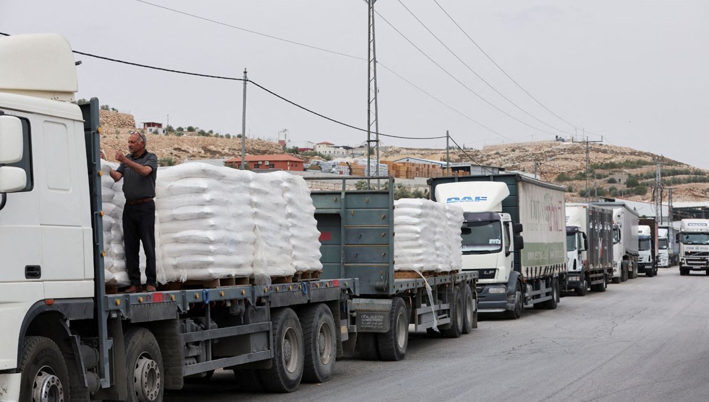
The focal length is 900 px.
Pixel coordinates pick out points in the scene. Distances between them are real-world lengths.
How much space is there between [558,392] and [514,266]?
12.4m

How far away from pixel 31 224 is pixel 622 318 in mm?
18414

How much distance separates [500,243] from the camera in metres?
22.1

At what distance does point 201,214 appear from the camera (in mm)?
9328

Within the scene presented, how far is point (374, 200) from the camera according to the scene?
14.7 metres

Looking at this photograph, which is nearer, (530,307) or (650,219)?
(530,307)

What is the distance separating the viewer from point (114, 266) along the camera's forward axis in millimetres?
8461

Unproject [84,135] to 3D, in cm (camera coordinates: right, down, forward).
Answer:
(-235, -57, 780)

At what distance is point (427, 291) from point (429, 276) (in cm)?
33

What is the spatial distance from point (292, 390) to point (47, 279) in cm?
488

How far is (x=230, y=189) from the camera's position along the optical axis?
32.6 ft

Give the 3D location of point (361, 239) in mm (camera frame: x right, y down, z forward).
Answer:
(121, 637, 14758)

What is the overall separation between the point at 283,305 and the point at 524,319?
43.7 ft

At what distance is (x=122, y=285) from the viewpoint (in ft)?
28.3

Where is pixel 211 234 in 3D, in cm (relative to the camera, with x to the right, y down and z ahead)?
(-149, 35, 934)

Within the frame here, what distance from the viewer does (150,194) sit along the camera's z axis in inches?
342

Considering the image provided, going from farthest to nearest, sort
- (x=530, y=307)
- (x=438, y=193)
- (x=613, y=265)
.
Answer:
(x=613, y=265)
(x=530, y=307)
(x=438, y=193)

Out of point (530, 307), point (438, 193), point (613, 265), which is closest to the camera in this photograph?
point (438, 193)

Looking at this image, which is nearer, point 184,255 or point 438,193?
point 184,255

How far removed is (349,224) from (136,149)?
637 cm

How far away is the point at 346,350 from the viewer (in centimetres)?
1439

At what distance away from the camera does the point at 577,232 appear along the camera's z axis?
32.5 metres

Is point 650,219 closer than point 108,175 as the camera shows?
No
